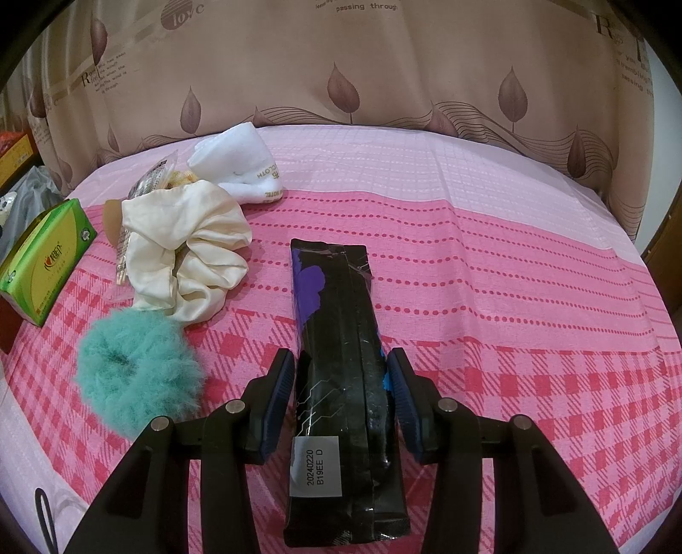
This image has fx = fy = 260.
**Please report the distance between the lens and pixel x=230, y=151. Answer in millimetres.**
169 mm

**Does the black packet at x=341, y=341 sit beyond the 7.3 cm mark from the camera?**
Yes

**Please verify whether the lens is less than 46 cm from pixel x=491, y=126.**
Yes

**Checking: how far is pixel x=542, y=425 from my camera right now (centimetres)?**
9.2 cm

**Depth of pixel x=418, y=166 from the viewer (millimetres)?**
252 mm

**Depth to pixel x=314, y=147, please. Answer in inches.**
11.3 in

